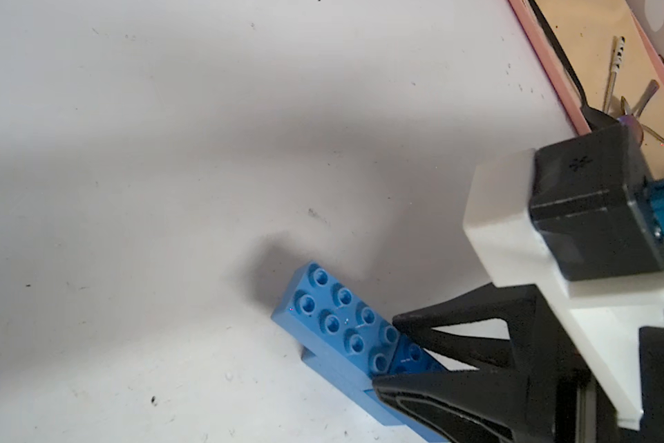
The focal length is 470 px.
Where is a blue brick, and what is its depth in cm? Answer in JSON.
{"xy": [356, 349], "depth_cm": 23.4}
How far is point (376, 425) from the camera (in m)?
0.269
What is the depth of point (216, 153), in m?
0.290
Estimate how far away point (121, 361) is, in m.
0.223
